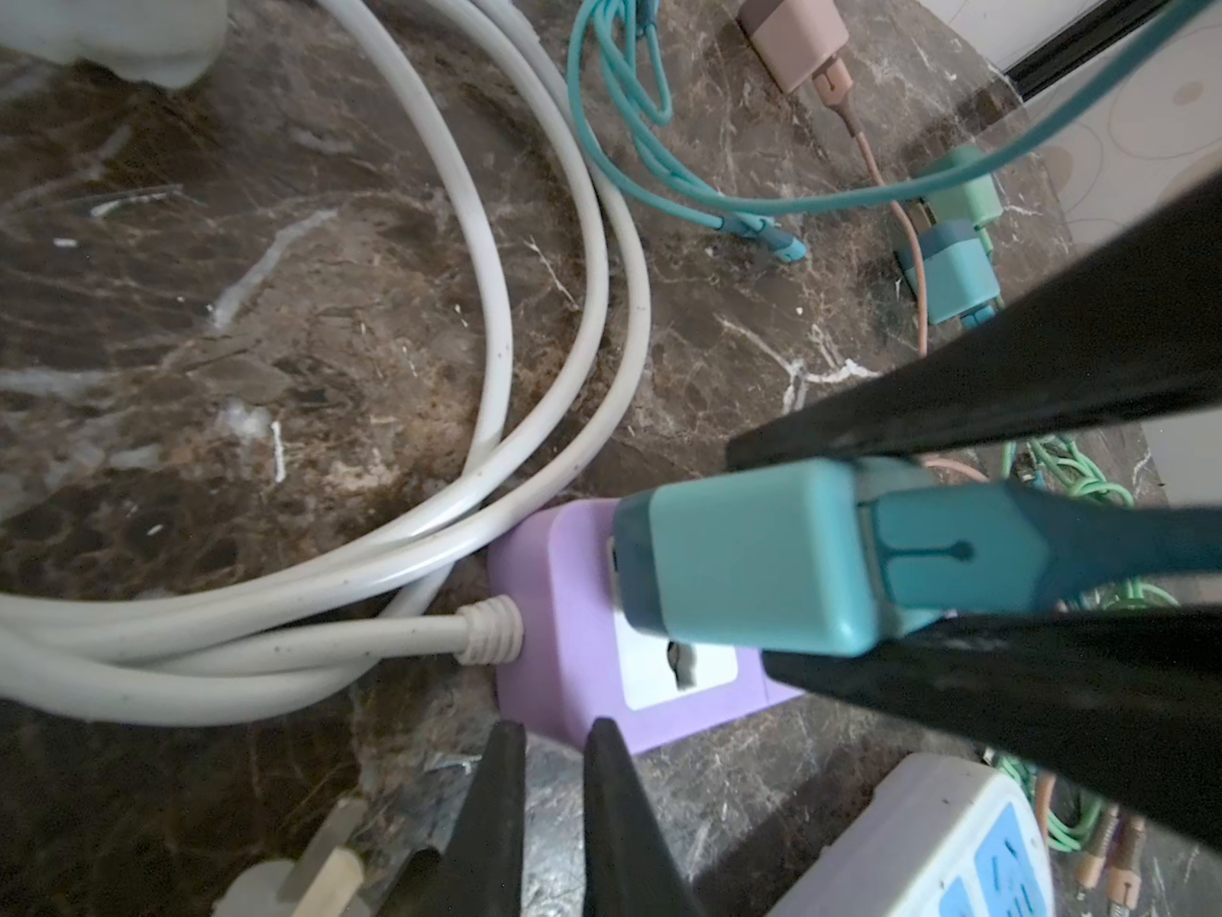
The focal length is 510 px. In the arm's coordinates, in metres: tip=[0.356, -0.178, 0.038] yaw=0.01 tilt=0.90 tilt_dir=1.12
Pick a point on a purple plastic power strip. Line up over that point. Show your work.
Purple plastic power strip: at (561, 689)
Spot straight below the gripper: (483, 731)
Offset right in the picture ≈ 0.003 m
Offset up in the picture ≈ 0.010 m
Picture right, in the arm's axes = (cos(yaw), sin(yaw)) = (cos(0.01), sin(0.01)) = (1.000, 0.010)
Picture up, in the arm's axes = (-sin(yaw), cos(yaw)) = (-0.010, 1.000)
Move = offset right · picture right + offset up · picture up = 0.003 · (1.000, 0.010) + 0.010 · (-0.010, 1.000) = (0.003, 0.010) m
Goal = tip + move = (0.356, -0.178) + (0.003, 0.010) = (0.359, -0.168) m
Length of the move = √(0.003² + 0.010²) = 0.010 m
Lined up before the move (within 0.02 m)? 0.010 < 0.02, so yes
